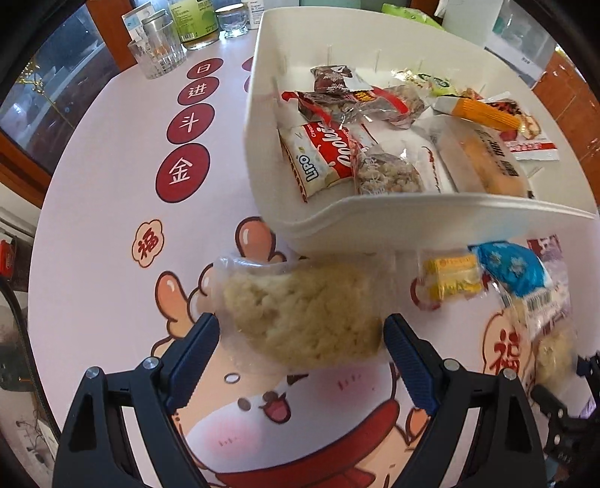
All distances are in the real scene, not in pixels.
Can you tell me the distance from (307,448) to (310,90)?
0.31m

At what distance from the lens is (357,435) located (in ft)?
0.38

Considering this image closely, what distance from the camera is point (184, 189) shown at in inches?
6.64

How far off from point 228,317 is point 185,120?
210 millimetres

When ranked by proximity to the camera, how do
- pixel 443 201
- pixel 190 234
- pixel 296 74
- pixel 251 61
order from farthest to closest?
pixel 251 61 > pixel 296 74 > pixel 190 234 > pixel 443 201

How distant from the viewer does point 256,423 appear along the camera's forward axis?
12.1 centimetres

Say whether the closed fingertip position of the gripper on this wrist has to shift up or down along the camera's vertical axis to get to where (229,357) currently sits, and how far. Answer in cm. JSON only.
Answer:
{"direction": "down", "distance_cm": 3.2}

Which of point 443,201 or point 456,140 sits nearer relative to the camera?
point 443,201

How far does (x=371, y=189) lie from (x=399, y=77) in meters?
0.18

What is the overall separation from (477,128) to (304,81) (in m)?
0.18

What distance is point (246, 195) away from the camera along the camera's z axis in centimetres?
16.4

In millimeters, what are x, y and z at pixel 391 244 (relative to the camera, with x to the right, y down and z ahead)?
(50, -6, 119)

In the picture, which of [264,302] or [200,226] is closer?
[264,302]

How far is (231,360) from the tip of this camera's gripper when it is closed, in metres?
0.06

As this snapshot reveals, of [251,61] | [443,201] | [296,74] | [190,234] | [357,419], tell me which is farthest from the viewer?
[251,61]

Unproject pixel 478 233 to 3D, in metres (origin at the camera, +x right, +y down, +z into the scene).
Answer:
(0.108, -0.013, 0.107)

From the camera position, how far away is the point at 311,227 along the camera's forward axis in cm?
8.0

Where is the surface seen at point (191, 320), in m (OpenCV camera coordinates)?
(-0.073, 0.044, 0.141)

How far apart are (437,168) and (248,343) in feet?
0.64

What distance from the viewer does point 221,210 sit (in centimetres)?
16.2

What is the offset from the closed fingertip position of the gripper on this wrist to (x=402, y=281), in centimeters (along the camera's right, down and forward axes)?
(7.0, -1.7, 1.3)

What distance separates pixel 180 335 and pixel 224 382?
0.04 m

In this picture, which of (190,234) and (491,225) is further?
(190,234)

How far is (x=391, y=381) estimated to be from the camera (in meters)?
0.13

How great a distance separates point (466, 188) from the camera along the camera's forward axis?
138 mm

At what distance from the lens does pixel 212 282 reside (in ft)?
0.48

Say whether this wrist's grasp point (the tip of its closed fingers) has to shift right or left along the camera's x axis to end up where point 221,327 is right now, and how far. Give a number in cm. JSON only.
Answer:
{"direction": "left", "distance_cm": 4.3}
